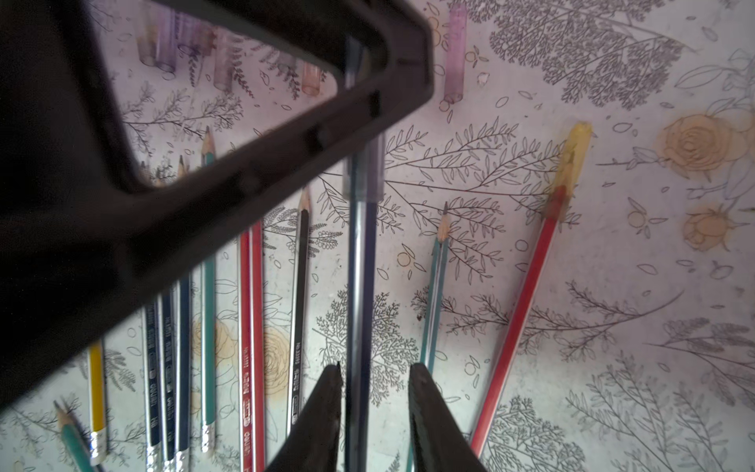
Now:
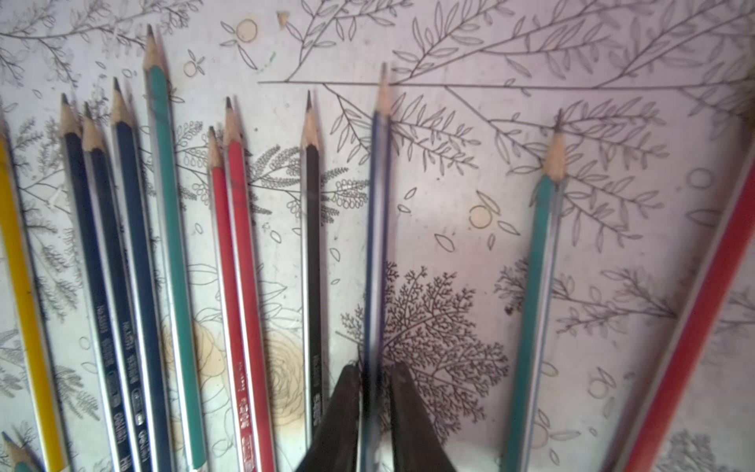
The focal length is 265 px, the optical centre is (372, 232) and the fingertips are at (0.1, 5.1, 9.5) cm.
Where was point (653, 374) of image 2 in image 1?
[499, 359]
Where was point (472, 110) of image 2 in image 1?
[401, 196]
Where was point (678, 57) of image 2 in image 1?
[508, 179]
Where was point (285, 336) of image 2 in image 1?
[278, 331]
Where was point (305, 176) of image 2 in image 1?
[300, 227]
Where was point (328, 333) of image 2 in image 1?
[307, 329]
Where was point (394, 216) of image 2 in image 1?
[354, 256]
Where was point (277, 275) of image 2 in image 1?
[276, 290]
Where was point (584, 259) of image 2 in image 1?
[462, 288]
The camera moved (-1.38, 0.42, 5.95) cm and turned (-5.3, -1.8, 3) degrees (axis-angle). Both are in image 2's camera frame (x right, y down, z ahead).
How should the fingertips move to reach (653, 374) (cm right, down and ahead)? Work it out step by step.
Same point in image 1: (499, 359)
Lens distortion: small
Without the rotation = (499, 359) rotated by (5.3, 1.8, -3) degrees = (510, 325)
Shift in x = 510 − 653 = -143 px
Pixels from centre = 510 − 372 = 138 px
Depth = (focal length × move right − pixels from centre × move ahead) ÷ shift = (265 × (-1.38) − 138 × 5.95) ÷ (-143) = (-365.7 − 821.1) ÷ (-143) = -1186.8 ÷ (-143) = 8.3 cm
Right of the camera ≈ 8.8 cm
Down from the camera ≈ 4.2 cm
Offset = (right, down, depth) − fingertips = (8.8, 4.2, 8.3) − (0.1, 5.1, 9.5) = (8.7, -0.9, -1.2) cm
Would the fingertips close on that exact spot? no
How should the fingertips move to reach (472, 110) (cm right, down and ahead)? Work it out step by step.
Same point in image 1: (401, 196)
Lens distortion: small
Without the rotation = (401, 196) rotated by (5.3, 1.8, -3) degrees = (407, 169)
Shift in x = 407 − 472 = -65 px
Pixels from centre = 407 − 372 = 35 px
Depth = (focal length × move right − pixels from centre × move ahead) ÷ shift = (265 × (-1.38) − 35 × 5.95) ÷ (-65) = (-365.7 − 208.25) ÷ (-65) = -573.95 ÷ (-65) = 8.8 cm
Right of the camera ≈ 3.3 cm
Down from the camera ≈ -3.8 cm
Offset = (right, down, depth) − fingertips = (3.3, -3.8, 8.8) − (0.1, 5.1, 9.5) = (3.2, -8.9, -0.7) cm
Would the fingertips close on that exact spot? no
